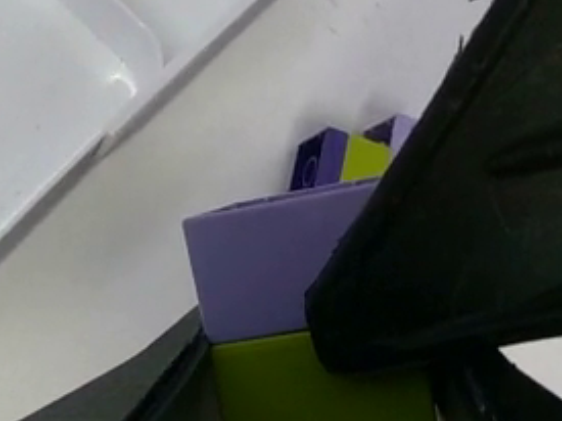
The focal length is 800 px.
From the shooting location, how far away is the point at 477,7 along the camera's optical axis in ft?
1.293

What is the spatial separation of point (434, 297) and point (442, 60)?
293 millimetres

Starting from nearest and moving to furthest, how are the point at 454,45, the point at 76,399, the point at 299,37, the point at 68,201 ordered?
the point at 76,399, the point at 68,201, the point at 299,37, the point at 454,45

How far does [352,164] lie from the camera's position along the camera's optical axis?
0.320 m

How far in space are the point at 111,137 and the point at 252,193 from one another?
0.204ft

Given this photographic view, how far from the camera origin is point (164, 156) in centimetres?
32.6

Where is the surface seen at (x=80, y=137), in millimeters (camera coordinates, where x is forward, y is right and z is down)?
(311, -75, -27)

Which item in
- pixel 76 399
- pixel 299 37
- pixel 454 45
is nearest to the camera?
pixel 76 399

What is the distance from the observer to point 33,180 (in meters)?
0.303

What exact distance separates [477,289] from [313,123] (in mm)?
252

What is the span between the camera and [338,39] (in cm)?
36.2

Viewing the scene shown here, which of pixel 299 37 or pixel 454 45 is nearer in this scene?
pixel 299 37

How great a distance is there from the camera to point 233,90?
1.118 feet

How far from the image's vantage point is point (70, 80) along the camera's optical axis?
0.313 m

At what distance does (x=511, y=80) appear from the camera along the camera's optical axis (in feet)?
0.328

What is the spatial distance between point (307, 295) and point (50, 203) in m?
0.213

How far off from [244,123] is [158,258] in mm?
68

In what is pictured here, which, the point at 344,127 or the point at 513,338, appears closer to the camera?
the point at 513,338

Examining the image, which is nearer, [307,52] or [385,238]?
[385,238]

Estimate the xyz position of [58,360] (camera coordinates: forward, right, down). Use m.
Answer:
(0.301, -0.080, 0.055)

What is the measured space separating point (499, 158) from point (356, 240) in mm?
22

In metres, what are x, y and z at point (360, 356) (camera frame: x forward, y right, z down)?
(0.110, 0.011, 0.020)

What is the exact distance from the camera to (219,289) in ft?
0.387
